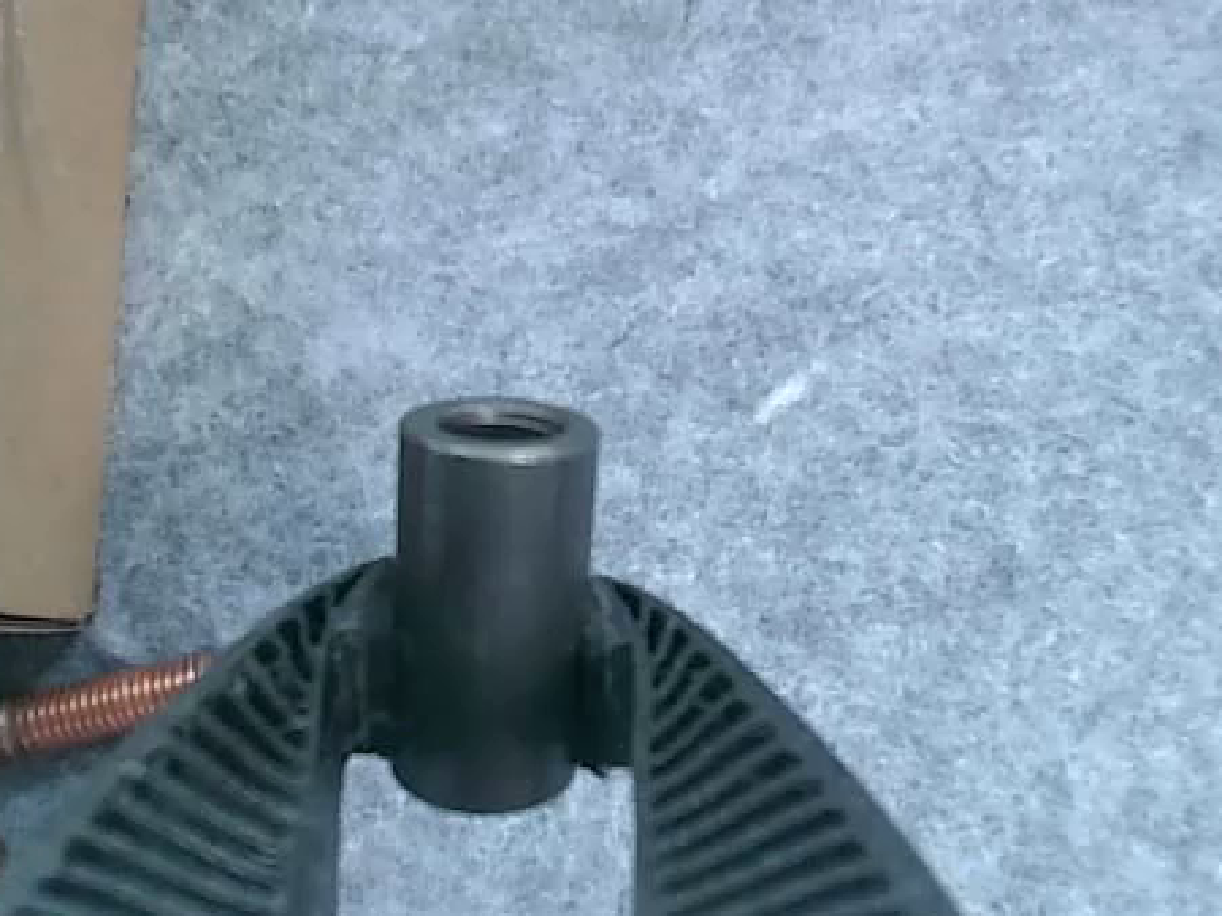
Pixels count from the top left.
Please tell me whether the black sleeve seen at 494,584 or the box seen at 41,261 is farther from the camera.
box
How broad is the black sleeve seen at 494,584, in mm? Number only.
18
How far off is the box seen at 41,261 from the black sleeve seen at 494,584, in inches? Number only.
3.8
